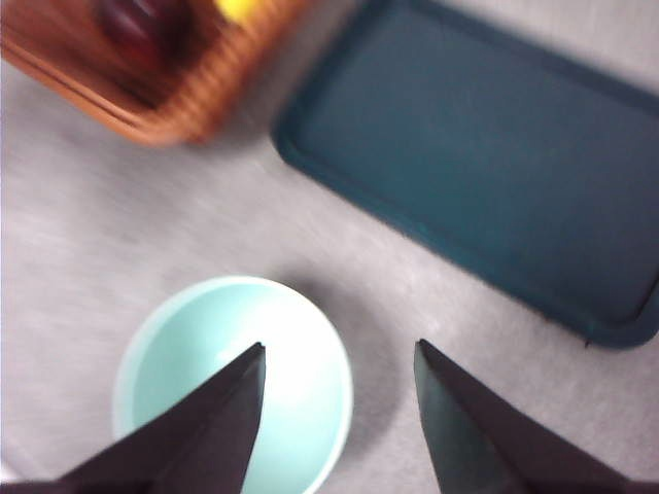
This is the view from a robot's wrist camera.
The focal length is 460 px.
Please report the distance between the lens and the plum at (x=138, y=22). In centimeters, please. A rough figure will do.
Approximately 32 cm.
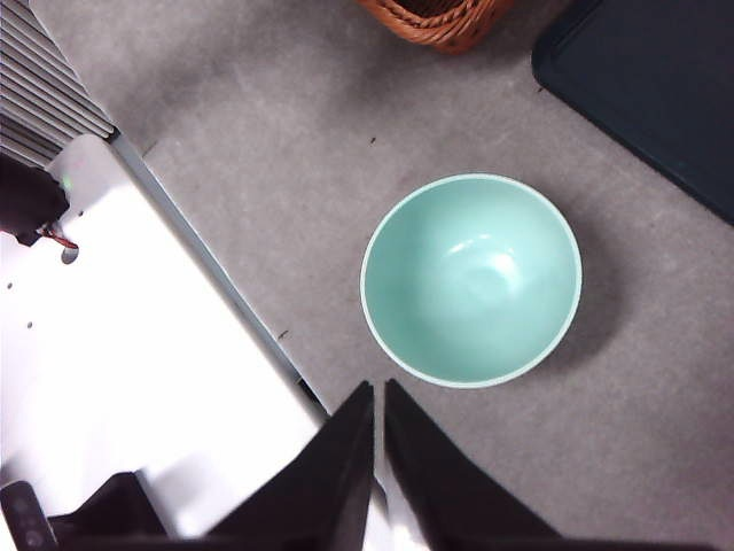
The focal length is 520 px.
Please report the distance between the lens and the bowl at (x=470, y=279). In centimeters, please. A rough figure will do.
Approximately 33 cm.
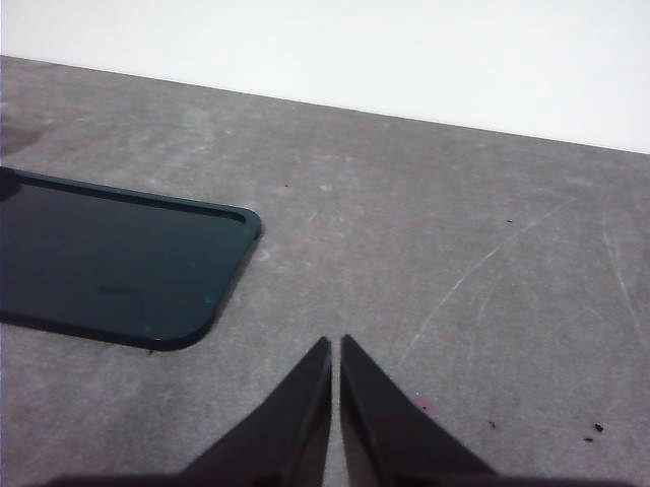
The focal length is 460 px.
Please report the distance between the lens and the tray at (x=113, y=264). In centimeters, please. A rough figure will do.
Approximately 32 cm.
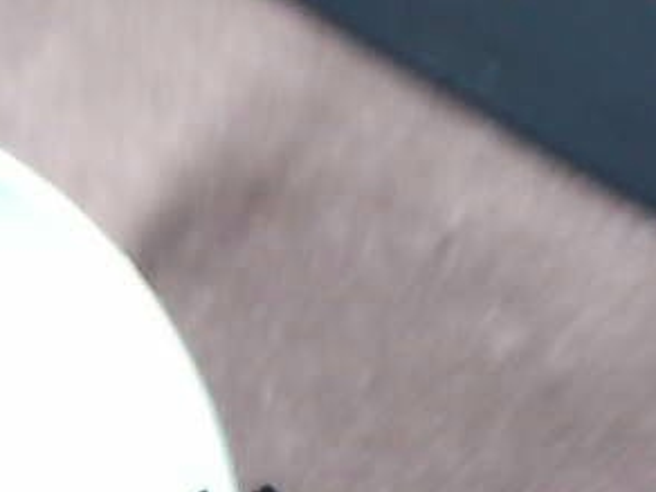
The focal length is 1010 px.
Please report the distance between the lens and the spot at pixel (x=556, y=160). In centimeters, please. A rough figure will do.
Approximately 23 cm.
